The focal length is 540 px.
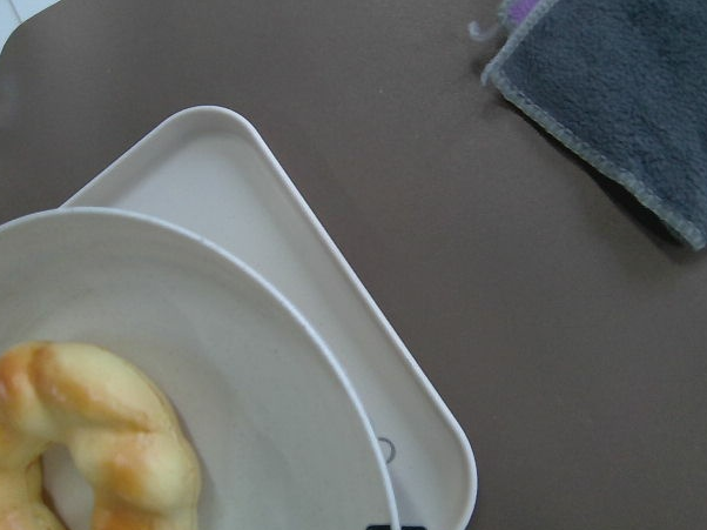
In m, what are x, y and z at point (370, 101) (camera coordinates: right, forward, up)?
(0.008, 0.250, 0.075)

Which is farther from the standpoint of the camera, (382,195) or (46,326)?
(382,195)

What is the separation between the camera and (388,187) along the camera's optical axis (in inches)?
9.61

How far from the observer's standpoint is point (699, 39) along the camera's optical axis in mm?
212

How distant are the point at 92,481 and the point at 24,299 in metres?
0.073

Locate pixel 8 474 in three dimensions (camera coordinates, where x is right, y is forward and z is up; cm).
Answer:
(-12.6, 19.7, -7.6)

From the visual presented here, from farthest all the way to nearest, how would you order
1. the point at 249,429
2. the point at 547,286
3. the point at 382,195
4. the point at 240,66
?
the point at 240,66 → the point at 382,195 → the point at 547,286 → the point at 249,429

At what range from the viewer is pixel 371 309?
234 mm

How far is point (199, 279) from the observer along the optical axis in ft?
0.614

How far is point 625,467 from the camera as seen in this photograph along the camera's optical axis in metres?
0.210

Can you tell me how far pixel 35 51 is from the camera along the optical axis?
11.85 inches

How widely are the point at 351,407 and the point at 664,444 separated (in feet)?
0.415

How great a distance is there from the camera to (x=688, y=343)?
0.687 ft

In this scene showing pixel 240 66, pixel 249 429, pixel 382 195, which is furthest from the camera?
pixel 240 66

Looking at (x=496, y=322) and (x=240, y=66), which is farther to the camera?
(x=240, y=66)

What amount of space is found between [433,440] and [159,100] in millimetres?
212

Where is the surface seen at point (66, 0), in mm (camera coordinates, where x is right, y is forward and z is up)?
(-160, 300, 148)

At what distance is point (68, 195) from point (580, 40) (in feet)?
0.846

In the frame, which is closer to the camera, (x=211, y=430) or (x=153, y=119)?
(x=211, y=430)

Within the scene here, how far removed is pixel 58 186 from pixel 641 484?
1.005ft

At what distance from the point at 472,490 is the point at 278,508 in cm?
7.7

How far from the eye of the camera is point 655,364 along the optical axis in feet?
0.693

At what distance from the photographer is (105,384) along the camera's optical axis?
0.605ft
